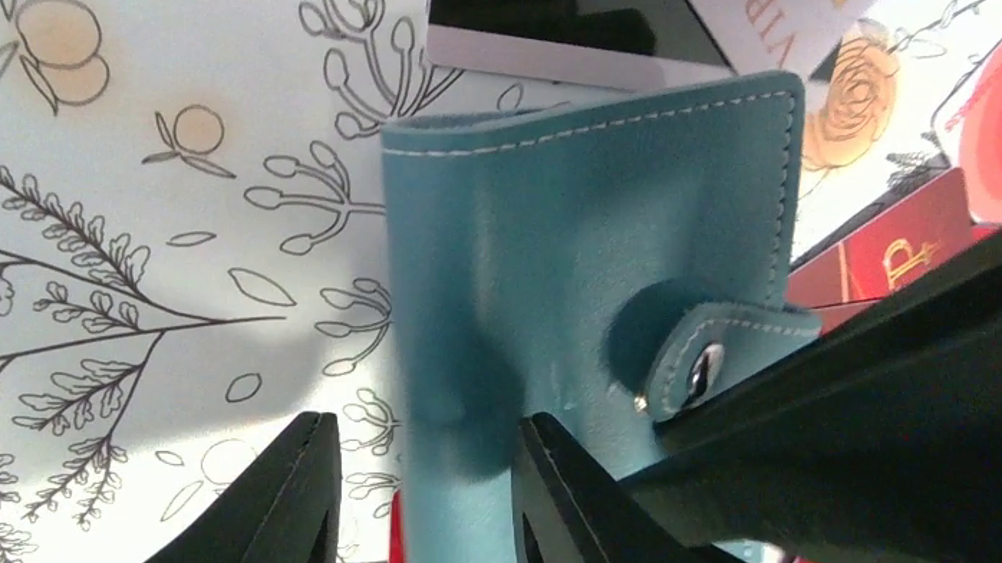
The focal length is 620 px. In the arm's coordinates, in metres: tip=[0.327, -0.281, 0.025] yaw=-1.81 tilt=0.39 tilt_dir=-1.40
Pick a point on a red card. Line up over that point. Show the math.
Red card: at (919, 233)
Where the gripper would land: (429, 445)
Error right in the image: about 0.125 m
Error up in the image: about 0.015 m
Image right, in the arm's axes = (cos(yaw), sin(yaw)) = (cos(-1.81), sin(-1.81)) = (-0.237, -0.972)
Image up, in the arm's axes = (-sin(yaw), cos(yaw)) = (0.972, -0.237)
Move = error right * image right + error up * image up = 0.125 * (-0.237, -0.972) + 0.015 * (0.972, -0.237) = (-0.015, -0.125) m
New position = tip + move = (0.327, -0.281) + (-0.015, -0.125) = (0.312, -0.406) m
Length of the move = sqrt((-0.015)^2 + (-0.125)^2) = 0.126 m
Already lined up (within 0.02 m)? 0.126 >= 0.02, so no
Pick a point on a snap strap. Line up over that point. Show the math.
Snap strap: at (729, 338)
Where the gripper would land: (429, 445)
Error right in the image: about 0.053 m
Error up in the image: about 0.010 m
Image right, in the arm's axes = (cos(yaw), sin(yaw)) = (cos(-1.81), sin(-1.81)) = (-0.237, -0.972)
Image up, in the arm's axes = (-sin(yaw), cos(yaw)) = (0.972, -0.237)
Move = error right * image right + error up * image up = 0.053 * (-0.237, -0.972) + 0.010 * (0.972, -0.237) = (-0.003, -0.054) m
New position = tip + move = (0.327, -0.281) + (-0.003, -0.054) = (0.324, -0.335) m
Length of the move = sqrt((-0.003)^2 + (-0.054)^2) = 0.054 m
Already lined up (within 0.02 m)? 0.054 >= 0.02, so no
